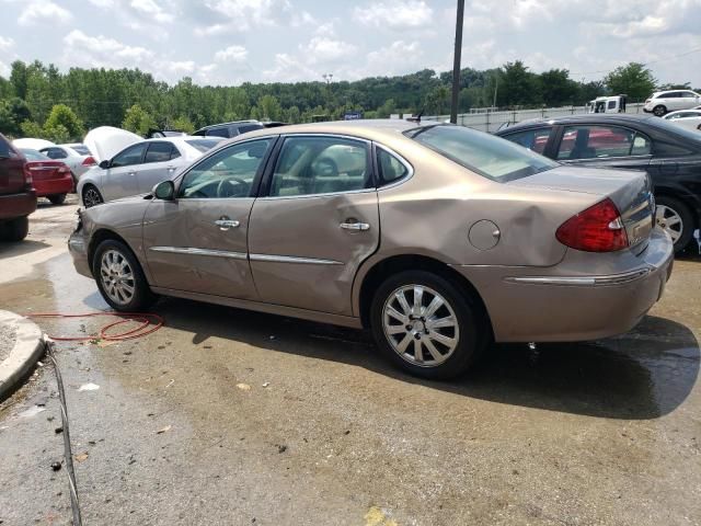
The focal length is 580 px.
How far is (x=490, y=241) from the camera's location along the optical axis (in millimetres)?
3252

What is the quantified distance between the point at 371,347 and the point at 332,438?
1.32m

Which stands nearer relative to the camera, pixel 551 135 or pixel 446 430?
pixel 446 430

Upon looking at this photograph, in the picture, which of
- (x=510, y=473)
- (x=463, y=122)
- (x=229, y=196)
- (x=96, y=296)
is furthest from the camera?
(x=463, y=122)

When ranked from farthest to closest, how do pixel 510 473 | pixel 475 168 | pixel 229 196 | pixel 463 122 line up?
pixel 463 122 → pixel 229 196 → pixel 475 168 → pixel 510 473

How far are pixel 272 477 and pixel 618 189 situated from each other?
8.00ft

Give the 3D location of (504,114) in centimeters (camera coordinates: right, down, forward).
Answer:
(1207, -1164, 4562)

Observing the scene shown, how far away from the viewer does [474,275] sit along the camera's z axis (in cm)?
332

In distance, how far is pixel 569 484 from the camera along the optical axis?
2609 mm

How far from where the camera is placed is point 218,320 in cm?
516

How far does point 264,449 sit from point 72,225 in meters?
9.51

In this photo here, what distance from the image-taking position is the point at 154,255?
16.1ft

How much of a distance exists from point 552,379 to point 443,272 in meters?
0.99

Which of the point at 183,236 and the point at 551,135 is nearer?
the point at 183,236

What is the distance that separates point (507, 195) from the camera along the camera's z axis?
10.7 ft

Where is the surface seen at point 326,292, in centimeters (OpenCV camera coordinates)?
(-16, 20, 393)

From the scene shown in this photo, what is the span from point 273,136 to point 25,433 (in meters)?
2.52

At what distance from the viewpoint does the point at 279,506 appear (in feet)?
8.43

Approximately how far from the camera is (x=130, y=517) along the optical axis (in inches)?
101

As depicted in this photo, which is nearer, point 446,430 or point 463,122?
point 446,430

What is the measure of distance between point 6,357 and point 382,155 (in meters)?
3.05

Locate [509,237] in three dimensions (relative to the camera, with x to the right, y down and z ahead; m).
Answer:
(0.88, -0.14, 3.20)

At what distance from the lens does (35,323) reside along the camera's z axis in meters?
5.08
